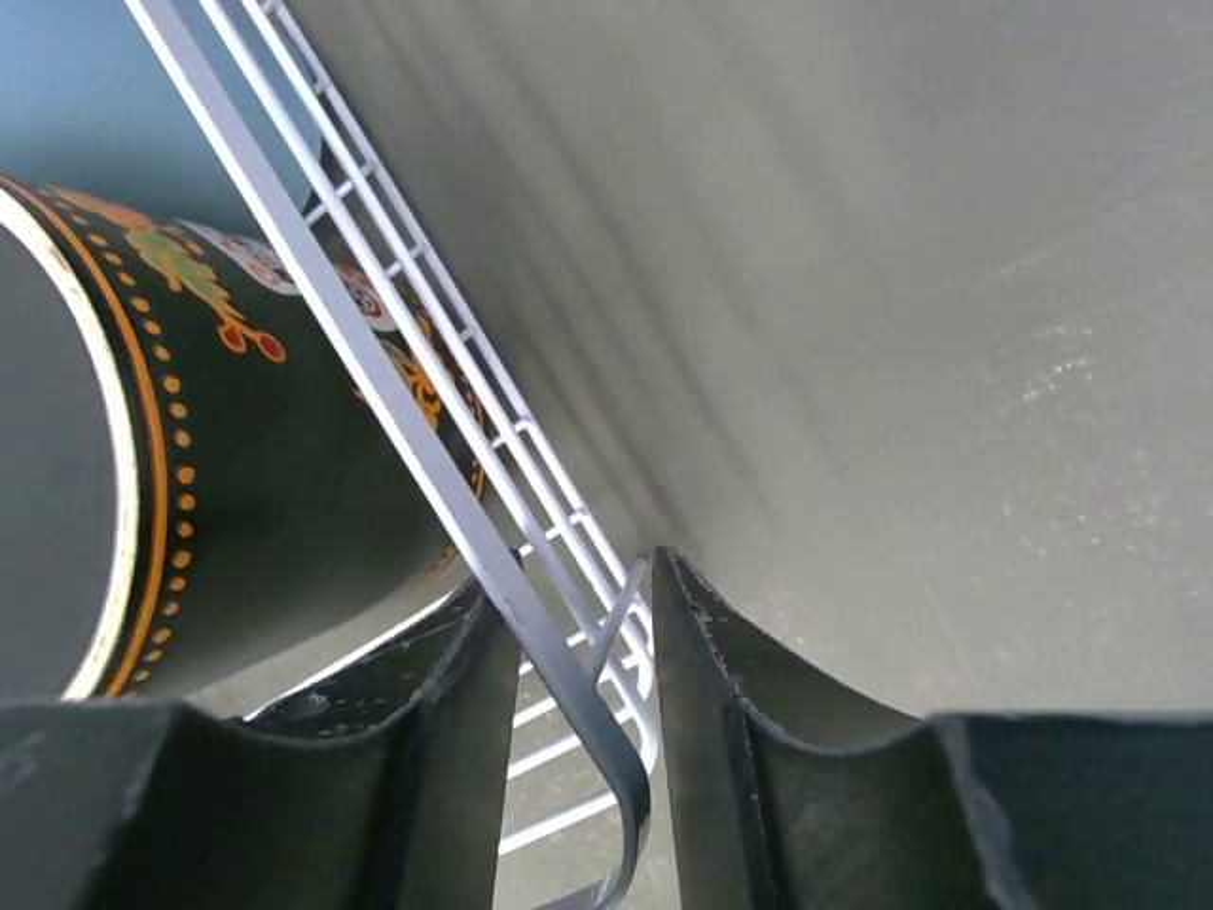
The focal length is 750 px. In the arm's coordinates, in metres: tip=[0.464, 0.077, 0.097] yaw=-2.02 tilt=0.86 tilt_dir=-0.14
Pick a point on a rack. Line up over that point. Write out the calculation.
Rack: at (571, 539)
Going straight down, the gripper lands at: (674, 514)
Error right in the image ≈ -0.024 m
Error up in the image ≈ -0.005 m
Image right, in the arm's axes = (cos(yaw), sin(yaw)) = (cos(-2.02), sin(-2.02)) = (-0.434, -0.901)
Image up, in the arm's axes = (-sin(yaw), cos(yaw)) = (0.901, -0.434)
Move = error right × image right + error up × image up = -0.024 × (-0.434, -0.901) + (-0.005) × (0.901, -0.434) = (0.006, 0.024) m
New position = tip + move = (0.464, 0.077) + (0.006, 0.024) = (0.470, 0.101) m
Length of the move = √(0.006² + 0.024²) = 0.025 m
Lined up before moving (within 0.02 m)? 0.025 ≥ 0.02, so no
